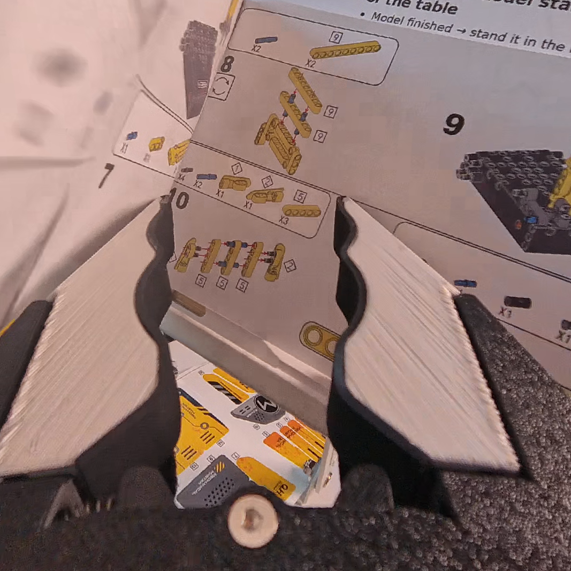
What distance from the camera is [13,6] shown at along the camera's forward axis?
54 millimetres

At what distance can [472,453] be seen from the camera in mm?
68

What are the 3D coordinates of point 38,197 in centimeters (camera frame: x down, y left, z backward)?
(-1.7, 4.8, -7.8)

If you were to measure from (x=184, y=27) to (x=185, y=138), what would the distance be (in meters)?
0.048

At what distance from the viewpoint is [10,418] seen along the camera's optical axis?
6.7 centimetres

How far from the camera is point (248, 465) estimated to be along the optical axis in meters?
0.301

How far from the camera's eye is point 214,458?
0.297m

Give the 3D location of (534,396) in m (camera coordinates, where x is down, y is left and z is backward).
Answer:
(0.018, -0.040, -0.077)

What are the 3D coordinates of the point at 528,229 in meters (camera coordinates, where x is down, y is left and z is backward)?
(-0.018, -0.074, -0.138)

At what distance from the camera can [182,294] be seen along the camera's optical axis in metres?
0.179

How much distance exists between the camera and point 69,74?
7.0 cm

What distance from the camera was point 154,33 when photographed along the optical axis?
111 mm

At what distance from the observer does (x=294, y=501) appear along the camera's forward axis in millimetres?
288
